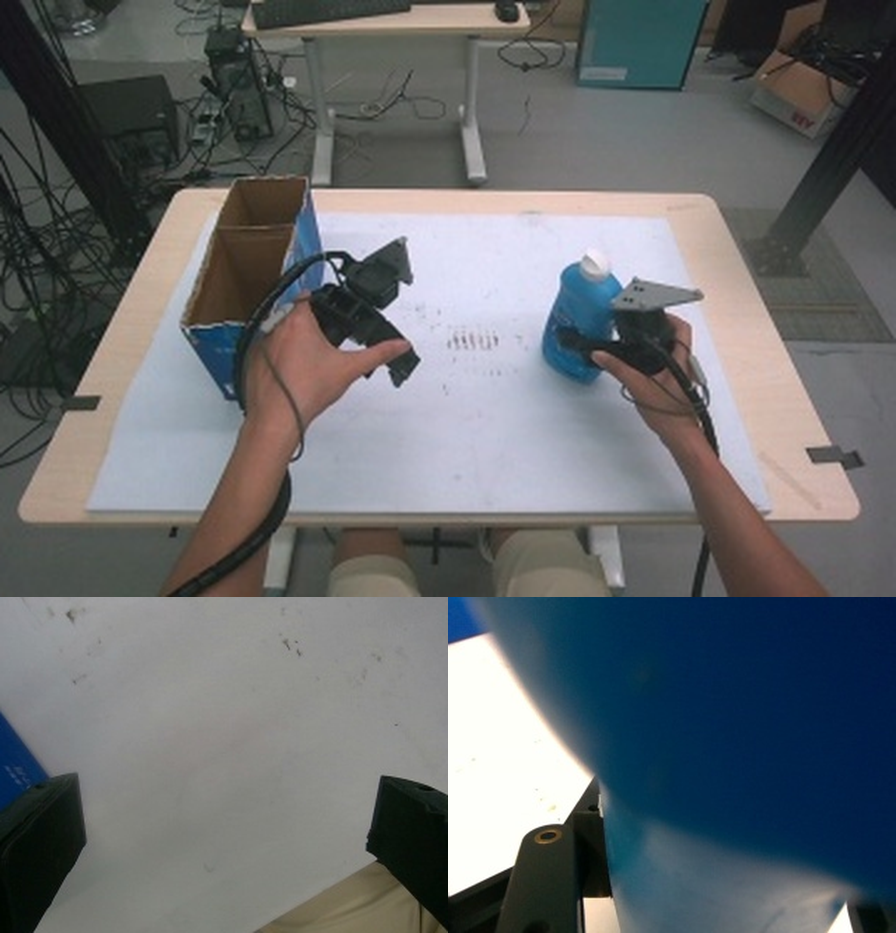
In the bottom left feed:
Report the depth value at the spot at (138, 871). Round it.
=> 0.24 metres
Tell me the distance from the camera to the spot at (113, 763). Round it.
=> 0.22 metres
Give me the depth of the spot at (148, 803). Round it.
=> 0.23 metres
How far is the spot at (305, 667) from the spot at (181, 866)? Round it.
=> 0.17 metres
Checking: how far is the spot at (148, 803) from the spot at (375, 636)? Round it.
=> 0.19 metres
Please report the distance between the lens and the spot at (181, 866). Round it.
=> 0.24 metres
